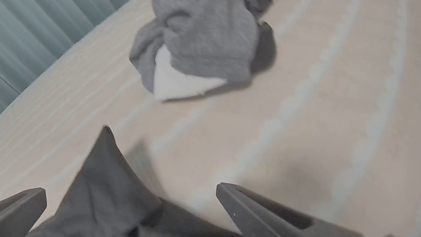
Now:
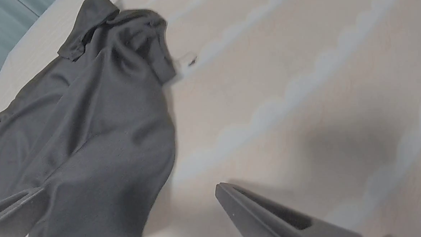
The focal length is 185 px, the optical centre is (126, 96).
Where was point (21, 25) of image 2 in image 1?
out of view
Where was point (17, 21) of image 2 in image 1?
out of view
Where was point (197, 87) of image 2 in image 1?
out of view
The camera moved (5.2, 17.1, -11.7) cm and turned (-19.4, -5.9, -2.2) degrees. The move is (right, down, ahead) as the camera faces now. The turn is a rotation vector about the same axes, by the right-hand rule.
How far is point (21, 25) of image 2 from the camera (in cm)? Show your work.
Same point in image 1: out of view, so can't triangulate
Depth by eye ≈ 147.4 cm
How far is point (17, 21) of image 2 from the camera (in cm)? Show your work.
Same point in image 1: out of view, so can't triangulate
Depth by eye ≈ 143.9 cm
